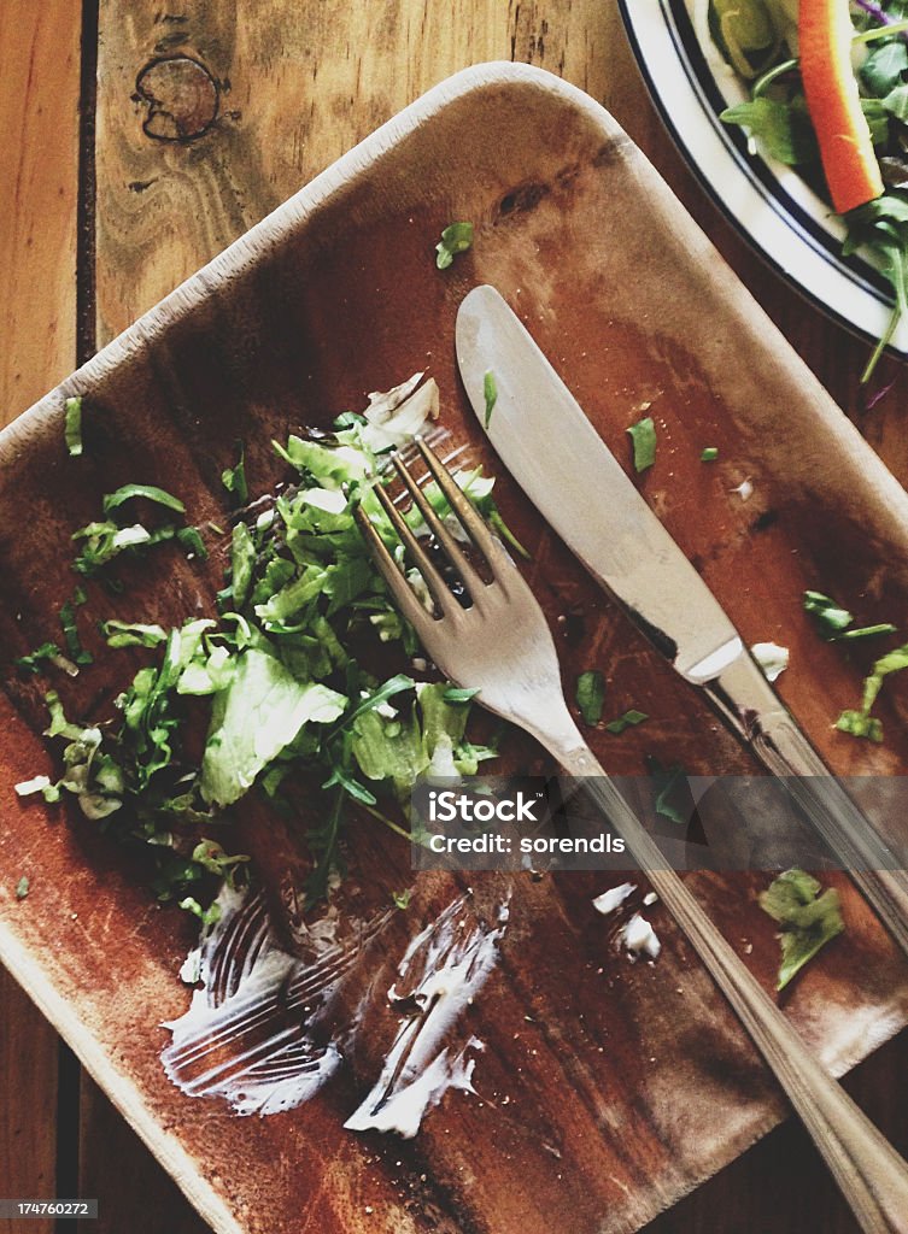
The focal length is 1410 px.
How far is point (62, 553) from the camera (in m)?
0.316
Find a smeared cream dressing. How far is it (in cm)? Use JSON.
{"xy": [306, 1023], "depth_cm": 31.6}
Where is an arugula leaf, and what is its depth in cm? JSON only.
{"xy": [801, 918], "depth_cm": 31.4}
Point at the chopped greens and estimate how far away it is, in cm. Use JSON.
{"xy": [267, 667], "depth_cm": 30.8}
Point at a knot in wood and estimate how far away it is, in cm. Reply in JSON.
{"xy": [177, 99], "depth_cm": 33.0}
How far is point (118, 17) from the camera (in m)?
0.330
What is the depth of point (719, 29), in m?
0.305
